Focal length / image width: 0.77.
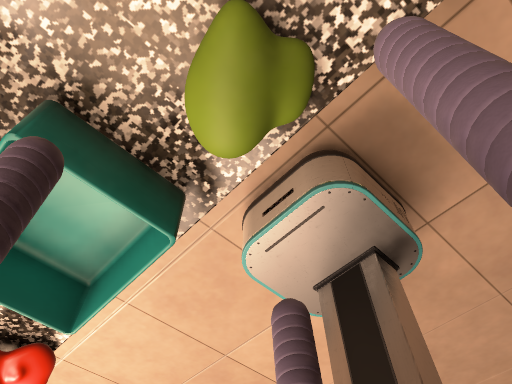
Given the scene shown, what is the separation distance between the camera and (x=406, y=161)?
1389 millimetres

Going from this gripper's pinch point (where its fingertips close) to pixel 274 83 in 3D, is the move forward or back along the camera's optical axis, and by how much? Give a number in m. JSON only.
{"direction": "forward", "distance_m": 0.102}

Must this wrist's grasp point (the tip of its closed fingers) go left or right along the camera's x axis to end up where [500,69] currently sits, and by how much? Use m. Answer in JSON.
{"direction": "right", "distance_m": 0.046}

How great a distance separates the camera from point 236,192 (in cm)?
145.8

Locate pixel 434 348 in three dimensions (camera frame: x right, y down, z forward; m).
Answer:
(0.909, 0.797, 2.016)

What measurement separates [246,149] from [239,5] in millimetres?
85

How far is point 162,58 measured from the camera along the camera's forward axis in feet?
0.903

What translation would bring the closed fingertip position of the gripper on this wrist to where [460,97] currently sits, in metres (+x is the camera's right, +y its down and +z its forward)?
(0.040, -0.014, -0.073)

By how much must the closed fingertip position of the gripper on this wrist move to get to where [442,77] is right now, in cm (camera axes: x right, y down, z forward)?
(4.0, -1.9, -6.6)

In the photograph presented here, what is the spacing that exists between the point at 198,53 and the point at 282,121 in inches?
2.67

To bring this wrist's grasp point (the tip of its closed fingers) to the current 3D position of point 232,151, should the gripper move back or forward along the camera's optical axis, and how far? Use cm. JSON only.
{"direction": "forward", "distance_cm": 10.7}

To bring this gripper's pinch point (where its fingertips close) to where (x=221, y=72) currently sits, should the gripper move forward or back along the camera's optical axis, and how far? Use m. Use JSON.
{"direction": "forward", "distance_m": 0.088}

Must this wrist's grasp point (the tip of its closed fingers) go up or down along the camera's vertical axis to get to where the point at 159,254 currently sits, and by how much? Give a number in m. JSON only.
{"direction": "down", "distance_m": 0.050}

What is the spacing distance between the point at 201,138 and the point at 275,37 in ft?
0.258

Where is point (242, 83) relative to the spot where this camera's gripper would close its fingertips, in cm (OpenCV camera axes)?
(-0.3, -6.0, 8.9)

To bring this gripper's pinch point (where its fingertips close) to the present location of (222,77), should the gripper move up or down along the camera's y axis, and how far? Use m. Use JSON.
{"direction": "up", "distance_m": 0.064}

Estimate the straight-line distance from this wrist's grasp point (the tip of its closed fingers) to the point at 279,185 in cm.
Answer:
119.4

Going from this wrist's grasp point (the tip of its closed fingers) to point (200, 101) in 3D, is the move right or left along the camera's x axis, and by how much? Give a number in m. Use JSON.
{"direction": "left", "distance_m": 0.028}

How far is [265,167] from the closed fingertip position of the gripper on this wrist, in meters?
1.261

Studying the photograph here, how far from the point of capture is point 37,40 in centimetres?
26.8
